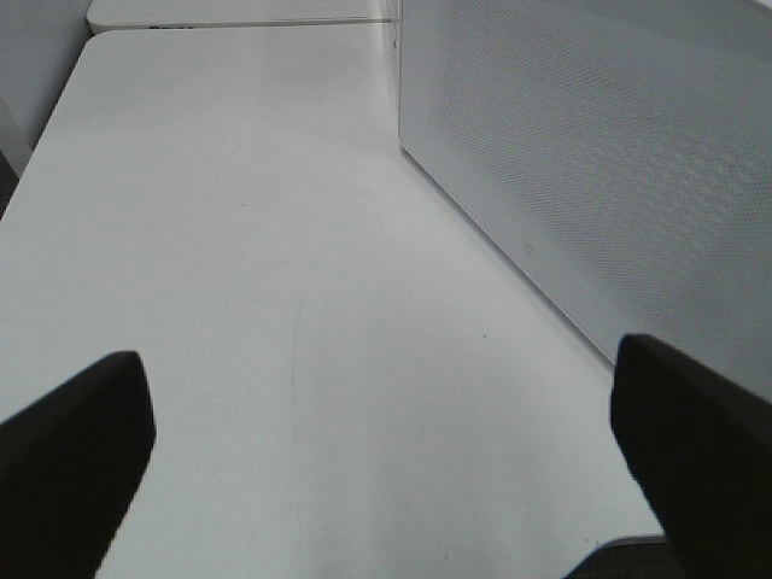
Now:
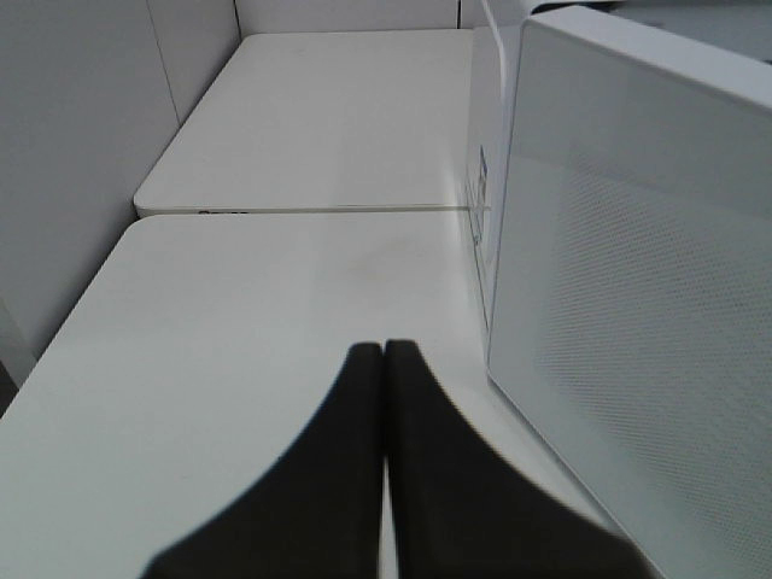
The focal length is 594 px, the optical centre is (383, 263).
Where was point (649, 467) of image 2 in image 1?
[496, 177]
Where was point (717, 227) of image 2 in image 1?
out of view
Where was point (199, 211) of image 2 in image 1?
[149, 27]
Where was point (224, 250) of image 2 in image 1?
[178, 59]
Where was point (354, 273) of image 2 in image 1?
[293, 76]
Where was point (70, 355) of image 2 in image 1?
[61, 143]
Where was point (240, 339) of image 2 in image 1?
[202, 128]
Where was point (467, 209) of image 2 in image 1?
[390, 21]
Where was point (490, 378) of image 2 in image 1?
[402, 147]
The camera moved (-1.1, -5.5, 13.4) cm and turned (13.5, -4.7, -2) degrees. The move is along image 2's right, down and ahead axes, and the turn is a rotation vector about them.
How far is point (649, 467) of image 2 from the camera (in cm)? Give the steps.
Match in image 1: (496, 177)
Lens distortion: small
Corrected for the turn = (496, 177) rotated by (-13.5, 4.7, 2) degrees = (547, 322)
Shift in y = 322 - 467 = -145 px
Pixels from centre = 322 - 263 = 59 px
Depth = (focal length * move down - pixels from centre * move ahead) / shift = (594 * (-5.5) - 59 * 13.4) / (-145) = (-3267 - 790.6) / (-145) = -4057.6 / (-145) = 28.0 cm
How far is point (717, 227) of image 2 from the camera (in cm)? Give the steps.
Match in image 1: out of view, so can't triangulate
Depth ≈ 21.4 cm
